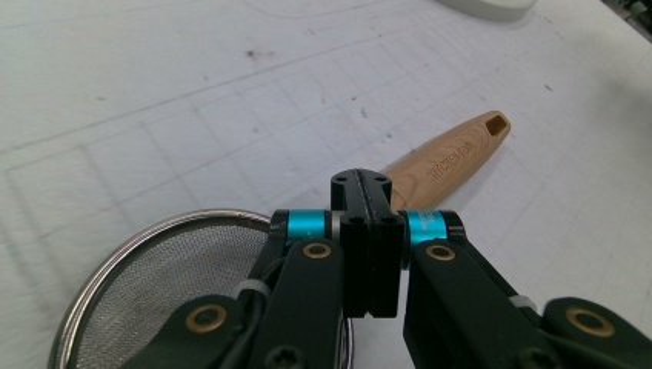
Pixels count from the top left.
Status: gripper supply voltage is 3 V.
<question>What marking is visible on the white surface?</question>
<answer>Faint grid-like lines</answer>
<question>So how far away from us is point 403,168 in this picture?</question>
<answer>approx. 126mm</answer>
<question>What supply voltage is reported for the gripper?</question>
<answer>The reported gripper supply voltage is 3 V.</answer>
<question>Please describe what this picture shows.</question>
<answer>A black robotic gripper with bright blue parts is positioned over a wire-mesh strainer with a wood-look handle, which lies on a white surface marked with faint lines.</answer>
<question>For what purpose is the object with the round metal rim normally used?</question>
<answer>It is normally used to separate solids from liquids or to sift dry ingredients.</answer>
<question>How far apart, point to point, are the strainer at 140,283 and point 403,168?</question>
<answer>approx. 92mm</answer>
